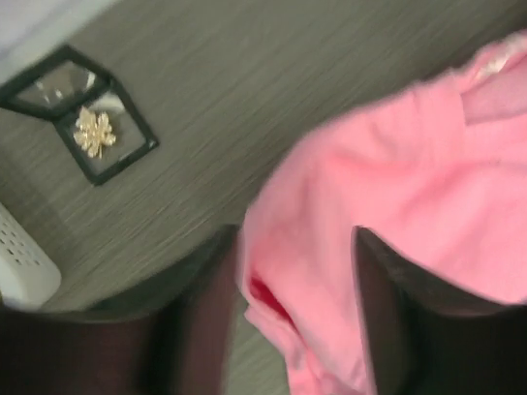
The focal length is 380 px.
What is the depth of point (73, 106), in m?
0.333
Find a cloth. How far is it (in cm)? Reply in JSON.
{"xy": [480, 169], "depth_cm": 27.3}
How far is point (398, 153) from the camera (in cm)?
26.2
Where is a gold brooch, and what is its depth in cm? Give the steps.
Pixel: (94, 135)
Opposite edges: (78, 145), (108, 116)
Size in pixels = √((108 - 78)² + (145 - 116)²) = 42 px
Physical size ≈ 3.8 cm
Depth = focal length × physical size / size in pixels = 380 × 3.8 / 42 = 34.4 cm
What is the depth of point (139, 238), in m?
0.341
